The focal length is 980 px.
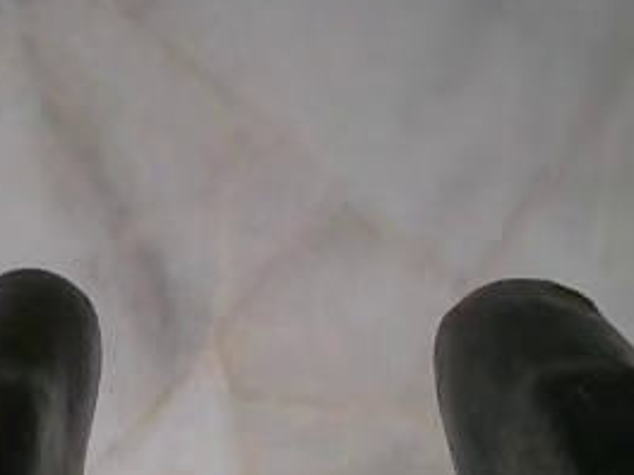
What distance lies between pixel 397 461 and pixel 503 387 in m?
0.59

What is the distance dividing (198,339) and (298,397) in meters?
0.08

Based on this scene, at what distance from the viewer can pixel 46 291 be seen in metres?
0.10

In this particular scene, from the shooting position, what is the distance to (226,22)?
2.330 ft

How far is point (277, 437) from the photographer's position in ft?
2.23

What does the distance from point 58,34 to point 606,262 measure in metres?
0.43

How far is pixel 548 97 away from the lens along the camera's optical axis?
0.66 metres

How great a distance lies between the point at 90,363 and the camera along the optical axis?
0.352 ft

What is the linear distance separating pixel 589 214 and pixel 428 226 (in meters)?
0.10

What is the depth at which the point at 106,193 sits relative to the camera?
2.379 feet

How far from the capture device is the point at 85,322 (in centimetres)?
10.3

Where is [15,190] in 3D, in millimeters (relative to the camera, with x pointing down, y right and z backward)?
(-37, -236, -746)

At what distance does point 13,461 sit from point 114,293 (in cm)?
66.7

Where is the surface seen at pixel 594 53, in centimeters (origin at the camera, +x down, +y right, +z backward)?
(-11.6, 17.4, -65.4)

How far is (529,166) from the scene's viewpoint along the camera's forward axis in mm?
657

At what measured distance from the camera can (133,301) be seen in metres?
0.71

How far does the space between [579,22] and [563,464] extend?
621 millimetres

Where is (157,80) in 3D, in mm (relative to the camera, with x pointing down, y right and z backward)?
(-116, -120, -721)

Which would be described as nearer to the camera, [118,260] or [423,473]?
[423,473]
